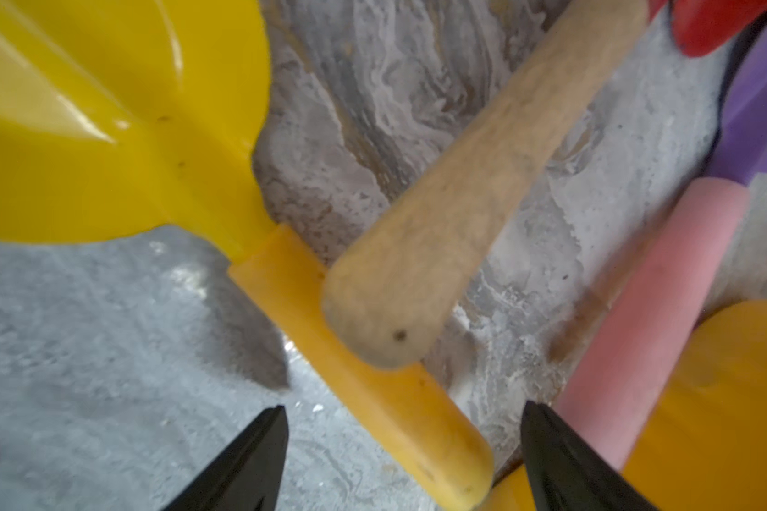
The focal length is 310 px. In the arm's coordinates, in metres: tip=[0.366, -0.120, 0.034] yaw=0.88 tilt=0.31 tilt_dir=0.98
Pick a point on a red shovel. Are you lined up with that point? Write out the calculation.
Red shovel: pixel (715, 3)
Spot straight below the gripper: (404, 416)
Error right in the image ≈ 0.092 m
Error up in the image ≈ 0.105 m
Image right, in the arm's axes = (cos(yaw), sin(yaw)) = (cos(0.88), sin(0.88)) = (0.637, 0.771)
Image up, in the arm's axes = (-sin(yaw), cos(yaw)) = (-0.771, 0.637)
Move = error right × image right + error up × image up = 0.092 × (0.637, 0.771) + 0.105 × (-0.771, 0.637) = (-0.022, 0.138) m
Goal = tip + move = (0.366, -0.120) + (-0.022, 0.138) = (0.344, 0.018) m
Distance to move = √((-0.022)² + 0.138²) = 0.140 m
Lined up (within 0.02 m)? 0.140 ≥ 0.02, so no
